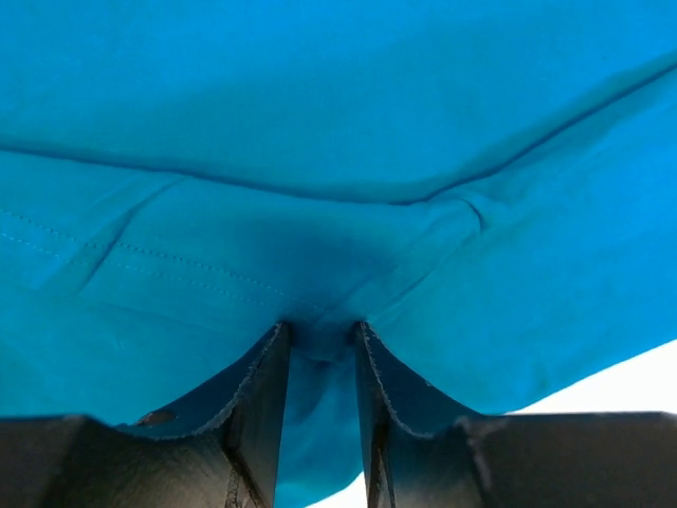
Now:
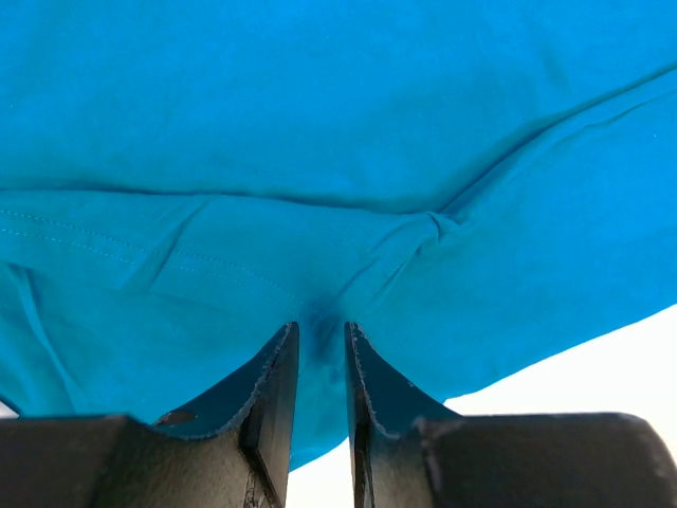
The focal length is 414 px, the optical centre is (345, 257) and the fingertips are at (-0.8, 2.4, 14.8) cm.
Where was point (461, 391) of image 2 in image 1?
[502, 407]
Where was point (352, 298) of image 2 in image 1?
[363, 300]
